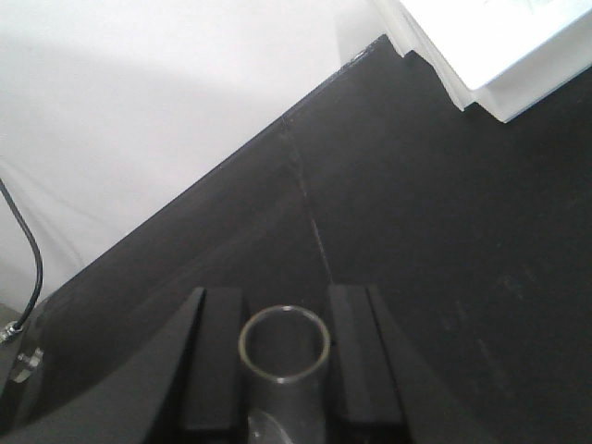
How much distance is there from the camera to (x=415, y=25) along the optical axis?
321mm

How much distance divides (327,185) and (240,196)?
0.147 metres

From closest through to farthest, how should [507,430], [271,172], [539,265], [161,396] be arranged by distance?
[161,396] < [507,430] < [539,265] < [271,172]

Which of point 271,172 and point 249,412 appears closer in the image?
point 249,412

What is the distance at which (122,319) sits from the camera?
0.550 m

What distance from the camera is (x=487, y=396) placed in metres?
0.233

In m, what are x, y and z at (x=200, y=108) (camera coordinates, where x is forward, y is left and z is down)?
(0.569, 0.111, -0.119)

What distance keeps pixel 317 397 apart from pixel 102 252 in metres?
0.649

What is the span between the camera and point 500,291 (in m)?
0.264

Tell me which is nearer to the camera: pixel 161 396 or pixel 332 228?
pixel 161 396

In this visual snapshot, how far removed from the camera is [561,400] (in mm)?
211

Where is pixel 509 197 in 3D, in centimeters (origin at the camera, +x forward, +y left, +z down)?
(30.1, -14.4, -0.4)

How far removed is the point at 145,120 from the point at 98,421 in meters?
0.542

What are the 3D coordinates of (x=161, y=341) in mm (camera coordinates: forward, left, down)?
(89, 25, 27)

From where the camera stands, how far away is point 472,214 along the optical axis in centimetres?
31.3

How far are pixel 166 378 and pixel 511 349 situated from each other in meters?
0.217

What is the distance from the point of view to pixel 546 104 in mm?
330

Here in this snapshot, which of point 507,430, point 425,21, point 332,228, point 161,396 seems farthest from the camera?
point 332,228

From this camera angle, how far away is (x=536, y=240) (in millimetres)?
270

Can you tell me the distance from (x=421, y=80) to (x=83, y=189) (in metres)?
0.446

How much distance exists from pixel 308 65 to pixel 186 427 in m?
0.524

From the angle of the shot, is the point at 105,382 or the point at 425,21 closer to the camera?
the point at 105,382

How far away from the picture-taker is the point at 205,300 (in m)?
0.111
